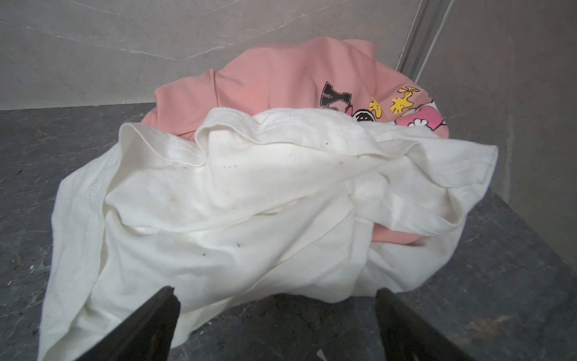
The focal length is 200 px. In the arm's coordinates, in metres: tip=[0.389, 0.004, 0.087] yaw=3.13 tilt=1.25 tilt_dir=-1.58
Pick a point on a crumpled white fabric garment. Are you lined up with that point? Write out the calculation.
Crumpled white fabric garment: pixel (250, 203)
Spot straight below the gripper: (275, 333)
Offset right in the image ≈ -0.015 m
Offset up in the image ≈ 0.050 m
Image right, in the arm's axes = (cos(yaw), sin(yaw)) = (cos(3.13), sin(3.13)) = (-1.000, 0.012)
Image up, in the arm's axes = (-sin(yaw), cos(yaw)) = (-0.012, -1.000)
Move = offset right * image right + offset up * image up = -0.015 * (-1.000, 0.012) + 0.050 * (-0.012, -1.000) = (0.014, -0.050) m
Goal = tip + move = (0.389, 0.004) + (0.014, -0.050) = (0.403, -0.046) m
Length of the move = sqrt(0.014^2 + (-0.050)^2) = 0.052 m
Lined up (within 0.02 m)? 0.052 >= 0.02, so no
